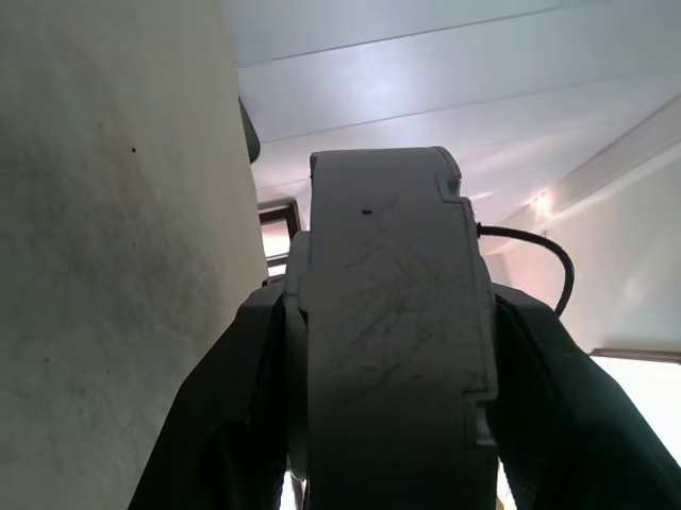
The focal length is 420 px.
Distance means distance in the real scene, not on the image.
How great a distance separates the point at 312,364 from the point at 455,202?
4.2cm

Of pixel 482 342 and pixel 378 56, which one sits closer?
pixel 482 342

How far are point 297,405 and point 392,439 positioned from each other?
0.063 feet

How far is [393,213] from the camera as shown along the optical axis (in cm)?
8.3

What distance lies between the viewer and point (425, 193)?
8.5 centimetres

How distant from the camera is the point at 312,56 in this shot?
0.874 m

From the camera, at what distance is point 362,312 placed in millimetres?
72

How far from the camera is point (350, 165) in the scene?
0.089 metres

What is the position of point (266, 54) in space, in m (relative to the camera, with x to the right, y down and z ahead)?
(-0.154, -0.422, 0.854)

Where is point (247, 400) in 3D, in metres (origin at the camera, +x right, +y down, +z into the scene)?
(-0.014, 0.021, 0.061)

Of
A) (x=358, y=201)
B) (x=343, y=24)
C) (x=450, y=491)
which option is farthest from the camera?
(x=343, y=24)

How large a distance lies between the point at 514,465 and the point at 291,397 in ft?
0.130

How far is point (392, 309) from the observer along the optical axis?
72 mm

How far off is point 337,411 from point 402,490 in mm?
15

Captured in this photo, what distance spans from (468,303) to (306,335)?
29 mm

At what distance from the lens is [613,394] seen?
0.202ft

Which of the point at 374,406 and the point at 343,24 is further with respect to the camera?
the point at 343,24

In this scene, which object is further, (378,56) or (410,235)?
(378,56)

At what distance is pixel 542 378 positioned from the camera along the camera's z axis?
6.3 cm

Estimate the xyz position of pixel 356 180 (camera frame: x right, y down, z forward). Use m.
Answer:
(0.003, -0.017, 0.087)

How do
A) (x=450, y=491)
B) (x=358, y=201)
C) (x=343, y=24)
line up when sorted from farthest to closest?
(x=343, y=24) → (x=358, y=201) → (x=450, y=491)

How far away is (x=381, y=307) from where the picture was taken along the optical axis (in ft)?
0.237
